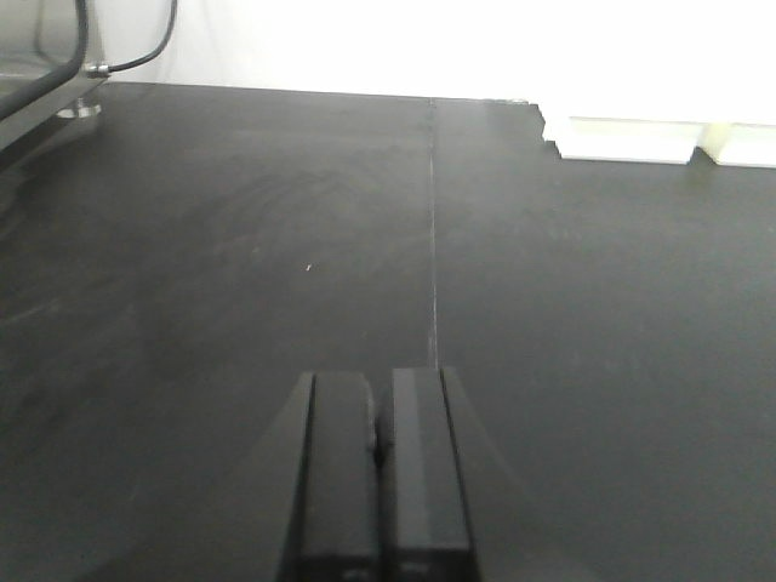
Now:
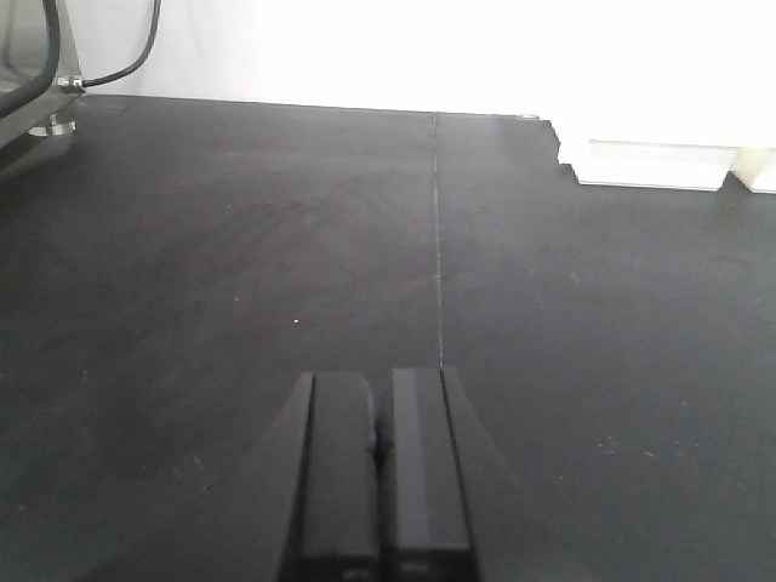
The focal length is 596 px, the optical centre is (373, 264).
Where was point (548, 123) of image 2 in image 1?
[536, 106]
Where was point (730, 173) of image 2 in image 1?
[698, 148]
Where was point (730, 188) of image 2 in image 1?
[698, 161]
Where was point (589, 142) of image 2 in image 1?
[570, 119]
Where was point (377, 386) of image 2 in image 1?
[379, 316]
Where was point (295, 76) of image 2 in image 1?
[301, 64]
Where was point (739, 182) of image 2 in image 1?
[705, 156]
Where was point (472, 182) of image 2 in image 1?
[464, 157]
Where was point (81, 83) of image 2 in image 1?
[107, 68]
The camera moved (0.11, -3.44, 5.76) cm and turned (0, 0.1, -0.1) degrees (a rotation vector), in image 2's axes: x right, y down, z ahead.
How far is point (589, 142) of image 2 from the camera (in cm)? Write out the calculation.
In image 1: (570, 119)
Lens distortion: small
Corrected for the turn = (570, 119) rotated by (0, -0.1, 0.1) degrees = (569, 119)
Shift in y = 119 - 142 = -23 px
Pixels from centre = 119 - 264 = -145 px
Depth = (focal length * move down - pixels from centre * move ahead) / shift = (596 * (-3.44) - (-145) * 5.76) / (-23) = (-2050.24 - (-835.2)) / (-23) = -1215.04 / (-23) = 52.8 cm
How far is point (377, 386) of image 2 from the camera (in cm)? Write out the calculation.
In image 1: (379, 316)
Lens distortion: small
Corrected for the turn = (379, 316) rotated by (0, -0.1, 0.1) degrees = (378, 316)
Shift in y = 316 - 386 = -70 px
Pixels from centre = 316 - 264 = 52 px
Depth = (focal length * move down - pixels from centre * move ahead) / shift = (596 * (-3.44) - 52 * 5.76) / (-70) = (-2050.24 - 299.52) / (-70) = -2349.76 / (-70) = 33.6 cm
